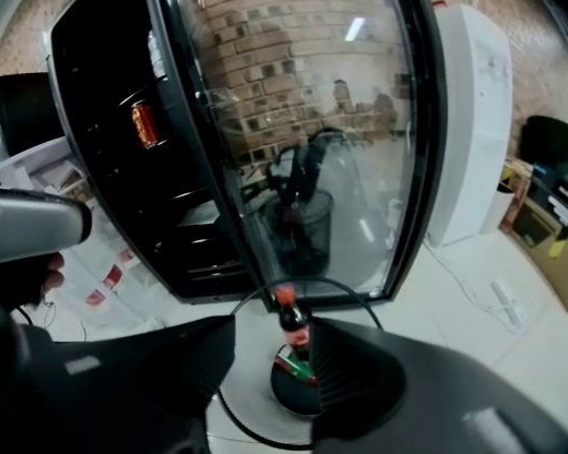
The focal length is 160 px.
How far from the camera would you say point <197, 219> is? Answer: 55.3 cm.
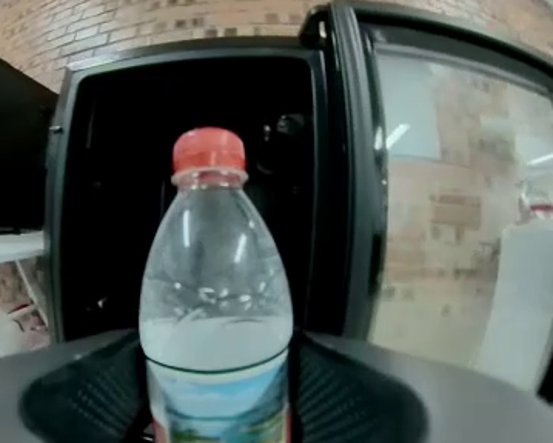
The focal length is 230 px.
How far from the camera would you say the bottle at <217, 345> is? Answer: 6.3 cm.
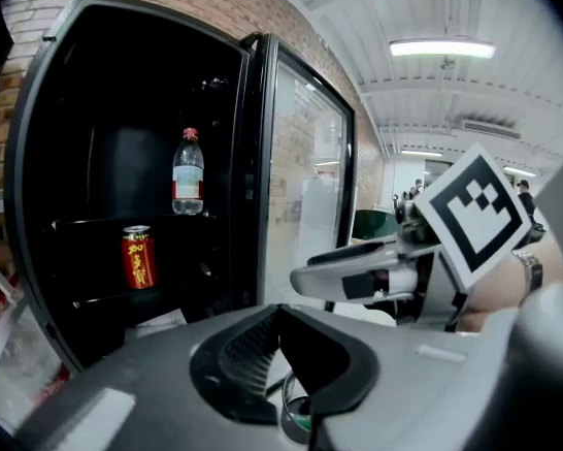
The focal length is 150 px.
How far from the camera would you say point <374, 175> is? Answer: 320.2 cm.
